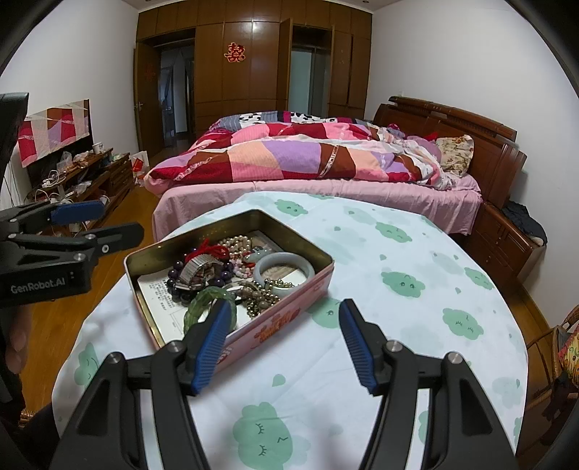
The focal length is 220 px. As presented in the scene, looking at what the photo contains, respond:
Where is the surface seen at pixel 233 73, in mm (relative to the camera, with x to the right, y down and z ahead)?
(-686, -2429, 2339)

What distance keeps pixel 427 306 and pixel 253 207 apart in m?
0.328

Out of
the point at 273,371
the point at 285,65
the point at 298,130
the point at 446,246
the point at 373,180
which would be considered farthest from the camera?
the point at 285,65

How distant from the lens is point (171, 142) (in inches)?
140.45

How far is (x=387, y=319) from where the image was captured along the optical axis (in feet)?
0.745

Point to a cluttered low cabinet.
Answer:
(87, 177)

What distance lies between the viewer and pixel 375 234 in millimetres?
355

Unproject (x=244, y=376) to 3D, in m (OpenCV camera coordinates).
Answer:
(-0.034, 0.117, 0.173)

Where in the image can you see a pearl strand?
[237, 242]

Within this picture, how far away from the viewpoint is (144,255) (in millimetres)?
223

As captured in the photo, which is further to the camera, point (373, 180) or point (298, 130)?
point (298, 130)

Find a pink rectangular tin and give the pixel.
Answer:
(290, 318)

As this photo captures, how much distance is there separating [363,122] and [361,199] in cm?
165.5

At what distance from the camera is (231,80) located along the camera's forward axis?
2397 millimetres

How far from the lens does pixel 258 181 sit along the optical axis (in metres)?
0.873

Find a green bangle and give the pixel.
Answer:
(203, 302)

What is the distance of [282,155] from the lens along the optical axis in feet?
2.913

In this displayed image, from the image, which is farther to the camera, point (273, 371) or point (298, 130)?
point (298, 130)

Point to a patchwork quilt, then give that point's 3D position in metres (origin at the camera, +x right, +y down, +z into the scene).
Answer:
(308, 156), at (0.111, -0.397, 0.908)

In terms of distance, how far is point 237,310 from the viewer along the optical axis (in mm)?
230

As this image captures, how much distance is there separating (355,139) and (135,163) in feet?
8.510

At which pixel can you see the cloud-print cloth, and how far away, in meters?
(398, 253), 0.318 meters

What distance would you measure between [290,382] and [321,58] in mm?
3995
